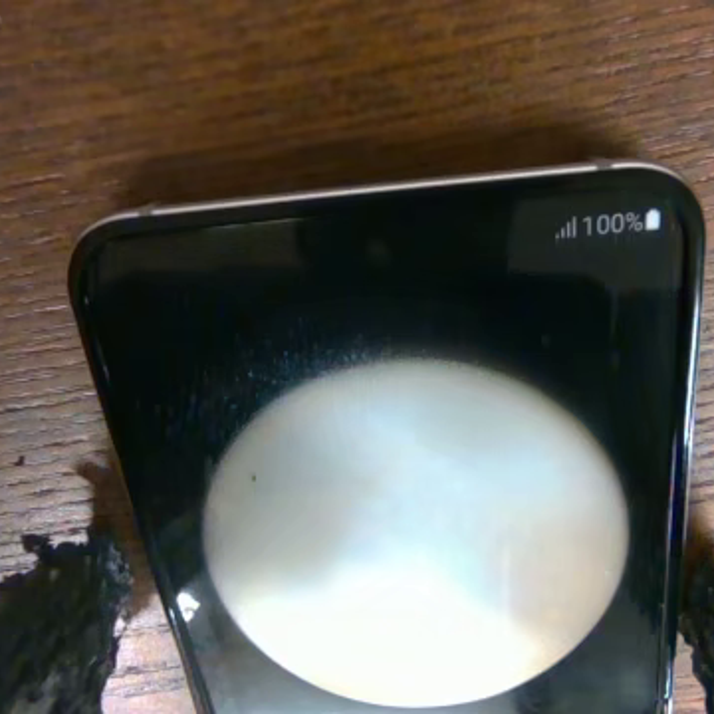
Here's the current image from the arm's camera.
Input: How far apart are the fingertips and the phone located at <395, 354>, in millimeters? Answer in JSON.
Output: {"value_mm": 40}
